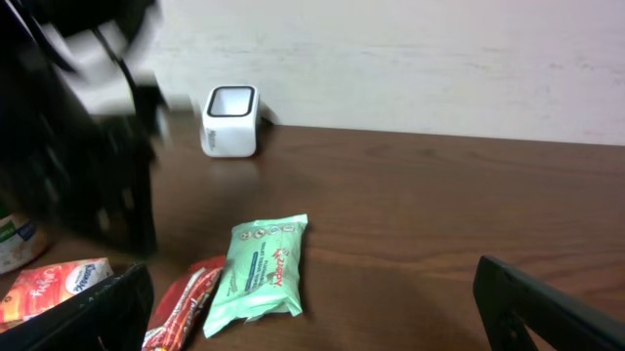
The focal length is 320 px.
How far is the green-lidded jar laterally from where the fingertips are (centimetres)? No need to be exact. left 29 cm
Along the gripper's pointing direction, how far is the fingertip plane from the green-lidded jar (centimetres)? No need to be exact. roughly 19 cm
